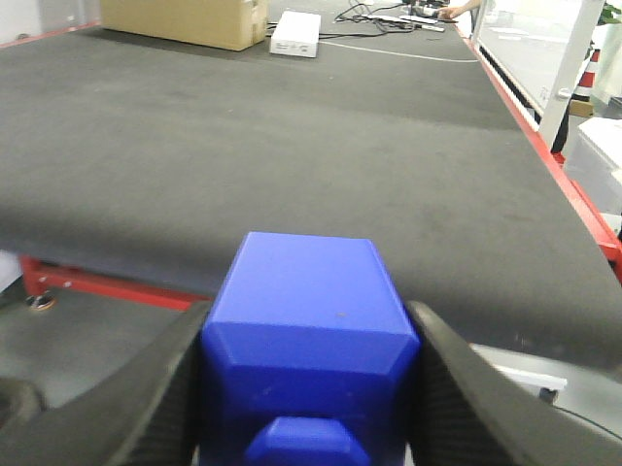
camera range to the point at (87, 39):
136.9 centimeters
depth to the point at (152, 63):
122.3 centimeters
the point at (560, 317) depth from viewpoint:
54.1 centimeters
the point at (166, 422) depth value:
7.9 centimeters
estimated depth of the point at (31, 63):
110.8 centimeters
the point at (441, 404) camera depth:
8.9 centimeters
distance from camera to the point at (445, 38):
209.8 centimeters
